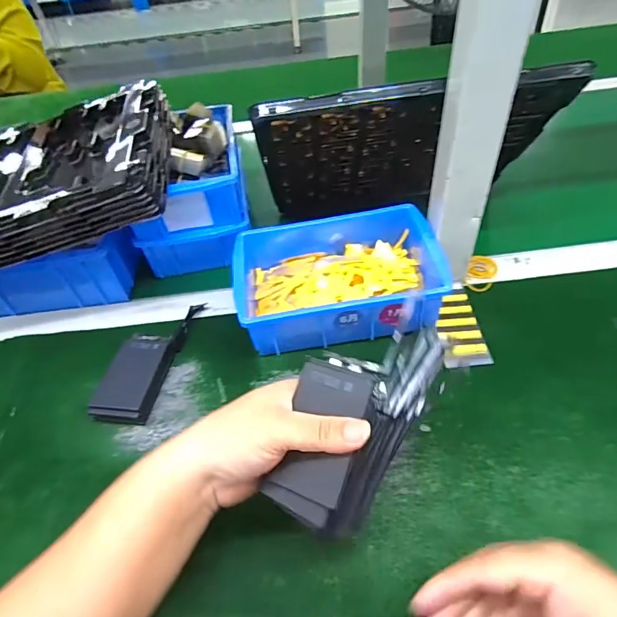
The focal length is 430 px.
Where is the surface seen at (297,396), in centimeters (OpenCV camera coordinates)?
(-0.7, 5.6, 27.1)

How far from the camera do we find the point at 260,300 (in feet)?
1.511

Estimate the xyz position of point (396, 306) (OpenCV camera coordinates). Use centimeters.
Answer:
(8.2, -0.2, 40.3)

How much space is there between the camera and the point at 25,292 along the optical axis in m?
0.489

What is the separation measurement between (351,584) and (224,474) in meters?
0.131

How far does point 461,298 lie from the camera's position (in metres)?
0.454

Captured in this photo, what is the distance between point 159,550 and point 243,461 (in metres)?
0.067

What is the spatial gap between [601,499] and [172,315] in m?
0.431

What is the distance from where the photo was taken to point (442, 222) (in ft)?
1.345

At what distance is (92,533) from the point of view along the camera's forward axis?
23.1 cm

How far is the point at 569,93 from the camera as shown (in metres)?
0.376

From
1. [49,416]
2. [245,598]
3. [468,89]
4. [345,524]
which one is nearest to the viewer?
[345,524]

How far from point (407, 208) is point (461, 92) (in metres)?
0.147

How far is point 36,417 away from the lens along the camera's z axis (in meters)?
0.409

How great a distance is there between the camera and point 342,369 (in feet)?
0.881

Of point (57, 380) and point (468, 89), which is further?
point (57, 380)

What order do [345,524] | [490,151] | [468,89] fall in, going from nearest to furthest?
[345,524] → [468,89] → [490,151]

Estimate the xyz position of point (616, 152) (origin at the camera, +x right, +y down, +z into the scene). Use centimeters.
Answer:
(115.2, -58.2, 160.7)

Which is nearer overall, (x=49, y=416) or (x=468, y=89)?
(x=468, y=89)

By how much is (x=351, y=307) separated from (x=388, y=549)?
199 mm

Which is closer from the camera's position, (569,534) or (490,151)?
(569,534)

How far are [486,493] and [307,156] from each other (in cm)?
36.1

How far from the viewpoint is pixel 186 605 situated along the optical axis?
0.291 m
